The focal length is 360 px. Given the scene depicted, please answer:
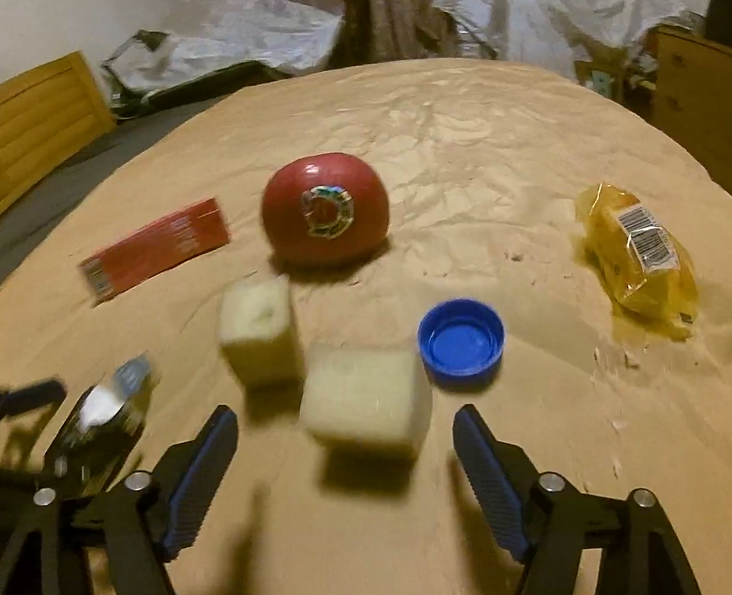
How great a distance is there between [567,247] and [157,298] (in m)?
0.272

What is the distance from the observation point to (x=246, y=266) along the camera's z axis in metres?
0.221

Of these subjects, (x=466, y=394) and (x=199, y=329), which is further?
(x=199, y=329)

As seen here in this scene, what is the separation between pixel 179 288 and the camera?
0.215 meters

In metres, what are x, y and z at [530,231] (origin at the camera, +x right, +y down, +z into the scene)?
(0.111, -0.045, 0.217)

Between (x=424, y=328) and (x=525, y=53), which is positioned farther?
(x=525, y=53)

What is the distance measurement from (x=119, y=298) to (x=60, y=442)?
0.442 feet

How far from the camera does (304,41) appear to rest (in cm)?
150.4

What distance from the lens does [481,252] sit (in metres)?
0.206

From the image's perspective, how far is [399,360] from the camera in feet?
0.365

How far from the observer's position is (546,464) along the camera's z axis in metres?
0.111

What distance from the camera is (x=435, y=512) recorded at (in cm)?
10.6

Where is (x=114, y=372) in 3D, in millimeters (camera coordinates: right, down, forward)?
(-149, 43, 168)

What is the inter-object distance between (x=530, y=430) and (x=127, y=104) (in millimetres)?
1969

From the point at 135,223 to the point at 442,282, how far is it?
34.4cm

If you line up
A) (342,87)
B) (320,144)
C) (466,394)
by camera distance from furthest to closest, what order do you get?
(342,87) → (320,144) → (466,394)

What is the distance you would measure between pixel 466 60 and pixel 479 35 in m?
0.826

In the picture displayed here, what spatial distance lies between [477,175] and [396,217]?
0.326 feet

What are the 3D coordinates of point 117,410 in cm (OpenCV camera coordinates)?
(-12.2, 5.5, 13.7)

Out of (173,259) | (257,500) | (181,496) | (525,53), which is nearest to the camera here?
(181,496)

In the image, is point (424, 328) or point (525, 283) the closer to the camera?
point (424, 328)

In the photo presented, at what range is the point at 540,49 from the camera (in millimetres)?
1150

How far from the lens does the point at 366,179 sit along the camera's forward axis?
0.586ft
